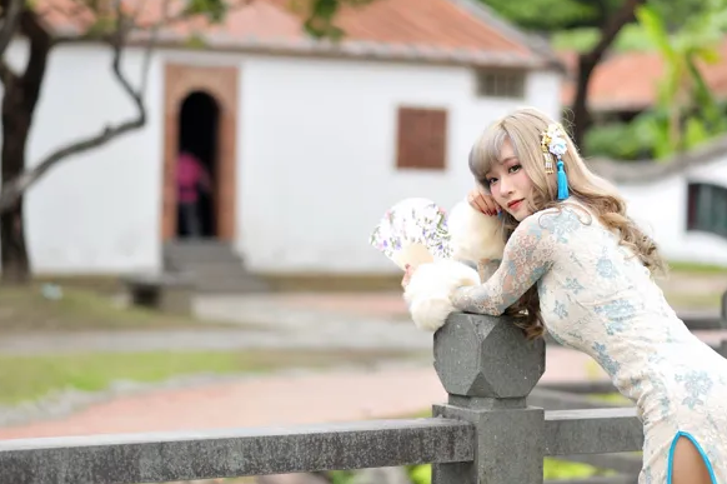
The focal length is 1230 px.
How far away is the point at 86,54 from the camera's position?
58.9ft

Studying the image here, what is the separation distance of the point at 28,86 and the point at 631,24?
20447mm

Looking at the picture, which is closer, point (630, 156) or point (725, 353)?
point (725, 353)

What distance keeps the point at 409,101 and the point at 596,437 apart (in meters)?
16.7

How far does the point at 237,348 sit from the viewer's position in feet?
41.8

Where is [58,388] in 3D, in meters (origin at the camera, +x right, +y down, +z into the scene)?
(-2.49, 1.19, 10.06)

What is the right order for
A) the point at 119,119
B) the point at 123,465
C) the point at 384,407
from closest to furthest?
the point at 123,465, the point at 384,407, the point at 119,119

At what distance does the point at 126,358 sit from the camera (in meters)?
11.7

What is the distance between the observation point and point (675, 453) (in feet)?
11.1

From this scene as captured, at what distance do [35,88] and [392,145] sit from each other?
720 centimetres

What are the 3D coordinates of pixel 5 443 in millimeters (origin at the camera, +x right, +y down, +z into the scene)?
(-933, 524, 3218)

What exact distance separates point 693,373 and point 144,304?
12.8m

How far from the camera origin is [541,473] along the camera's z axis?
149 inches

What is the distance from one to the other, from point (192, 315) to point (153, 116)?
175 inches

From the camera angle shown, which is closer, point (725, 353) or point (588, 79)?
point (725, 353)

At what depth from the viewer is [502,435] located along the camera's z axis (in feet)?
12.1

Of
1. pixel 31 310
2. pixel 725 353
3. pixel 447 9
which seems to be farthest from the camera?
pixel 447 9

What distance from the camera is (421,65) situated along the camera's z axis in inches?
797

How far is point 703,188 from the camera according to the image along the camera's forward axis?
23.1 meters

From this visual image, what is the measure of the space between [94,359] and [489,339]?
8.45m

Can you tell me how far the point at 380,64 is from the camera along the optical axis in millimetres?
19984

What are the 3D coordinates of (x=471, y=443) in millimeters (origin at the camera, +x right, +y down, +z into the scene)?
(326, 607, 3702)

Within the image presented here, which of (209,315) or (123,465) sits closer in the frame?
(123,465)
